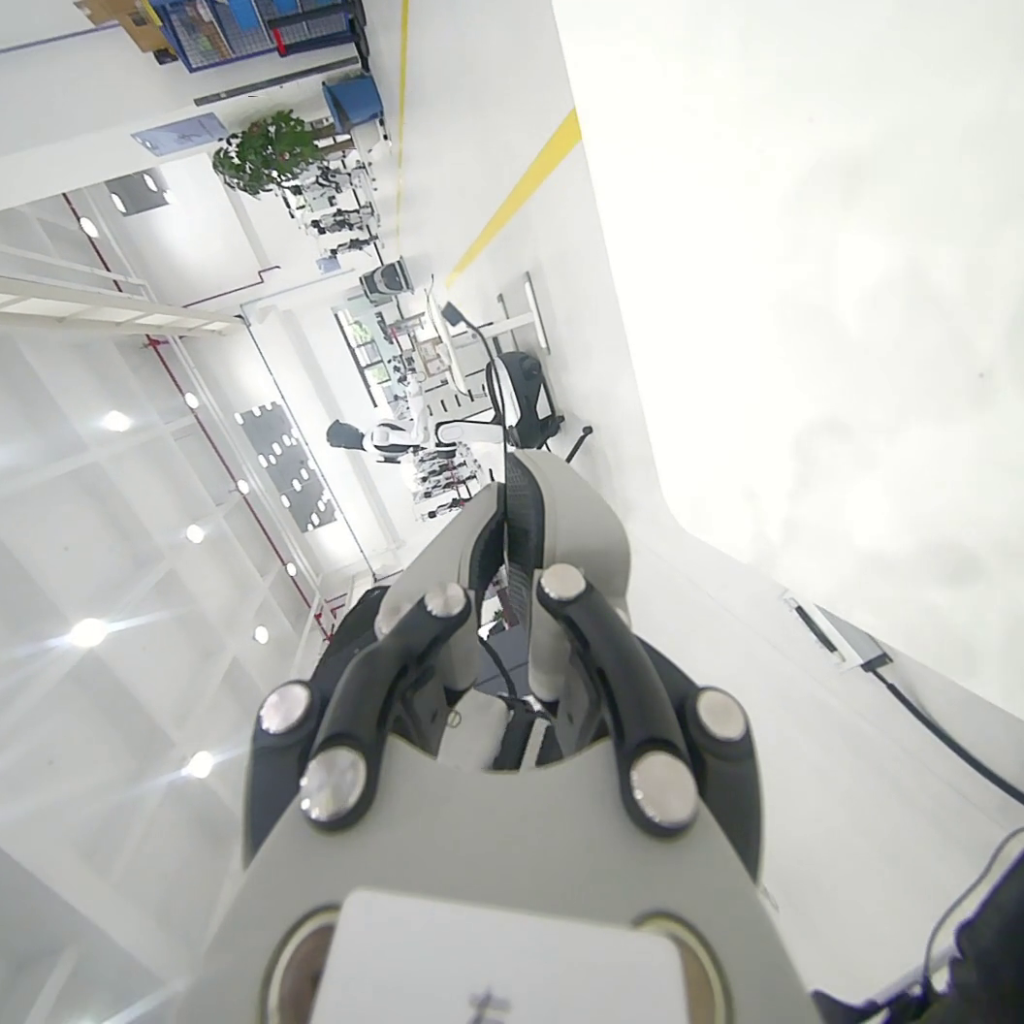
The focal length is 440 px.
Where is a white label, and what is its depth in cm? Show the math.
Location: (407, 958)
Opposite edges: (330, 956), (679, 956)
Size in the image = 679 − 330 = 349 px
Physical size ≈ 3.5 cm
Depth = focal length × physical size / size in the image = 440 × 3.5 / 349 = 4.4 cm
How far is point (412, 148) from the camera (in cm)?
391.7
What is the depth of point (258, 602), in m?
5.862
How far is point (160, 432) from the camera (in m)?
5.530
